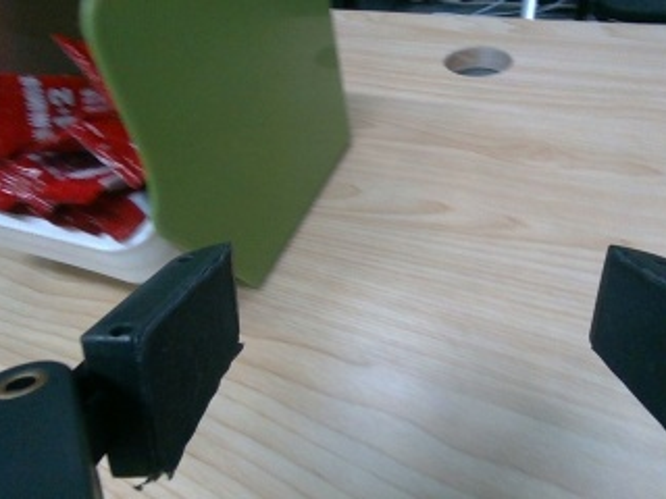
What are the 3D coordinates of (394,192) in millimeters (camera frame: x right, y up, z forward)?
(33, 31, 243)

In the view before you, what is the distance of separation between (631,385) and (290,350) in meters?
0.129

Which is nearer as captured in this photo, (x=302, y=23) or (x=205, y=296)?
(x=205, y=296)

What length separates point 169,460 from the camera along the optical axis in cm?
7.0

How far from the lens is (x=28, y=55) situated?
21.3cm

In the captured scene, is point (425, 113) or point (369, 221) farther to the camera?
point (425, 113)

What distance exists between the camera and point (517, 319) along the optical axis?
0.580ft

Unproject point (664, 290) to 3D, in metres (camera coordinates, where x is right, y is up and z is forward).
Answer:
(0.056, -0.007, 0.071)

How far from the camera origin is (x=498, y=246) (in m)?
0.204

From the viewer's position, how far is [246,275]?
19.6 cm

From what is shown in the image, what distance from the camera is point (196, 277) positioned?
0.078m

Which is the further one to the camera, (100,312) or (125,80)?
(100,312)

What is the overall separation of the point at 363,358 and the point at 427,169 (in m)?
0.123

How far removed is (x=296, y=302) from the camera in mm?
202

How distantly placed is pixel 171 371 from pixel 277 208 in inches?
5.69

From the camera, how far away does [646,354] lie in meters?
0.076

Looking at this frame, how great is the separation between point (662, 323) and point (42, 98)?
186mm

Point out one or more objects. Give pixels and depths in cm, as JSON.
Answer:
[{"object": "packets", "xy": [28, 136], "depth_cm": 15.8}, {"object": "white drawer", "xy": [57, 244], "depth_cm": 16.2}, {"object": "green box", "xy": [221, 115], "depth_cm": 16.3}]
